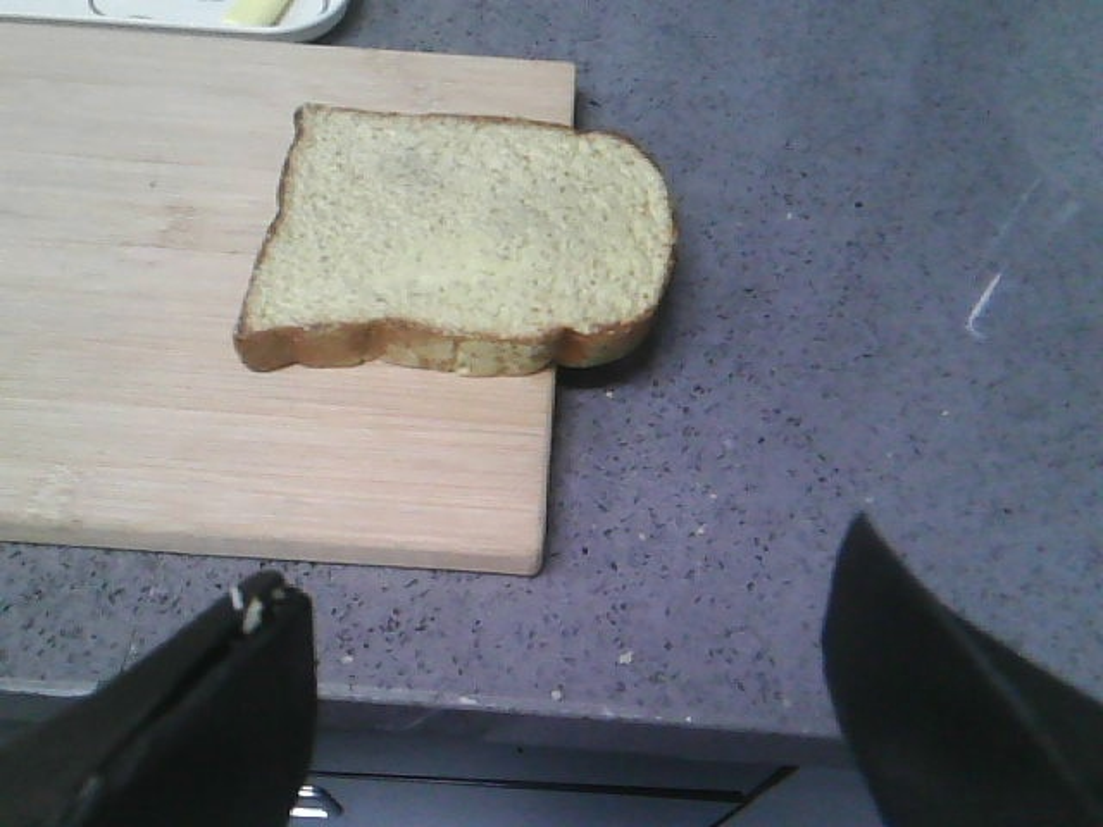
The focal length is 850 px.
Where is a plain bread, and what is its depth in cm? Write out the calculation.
Position in the image: (461, 242)
Edges: (267, 235), (672, 266)
Size in pixels = √((672 − 267)² + (266 − 235)²) = 406 px
Physical size ≈ 13.9 cm
Distance from the camera = focal length × physical size / size in pixels = 850 × 13.9 / 406 = 29.1 cm
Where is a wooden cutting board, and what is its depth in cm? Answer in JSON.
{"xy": [140, 309], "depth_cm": 29.2}
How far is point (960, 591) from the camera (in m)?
0.26
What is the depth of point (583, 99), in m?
0.39
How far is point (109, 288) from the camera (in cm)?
29.6
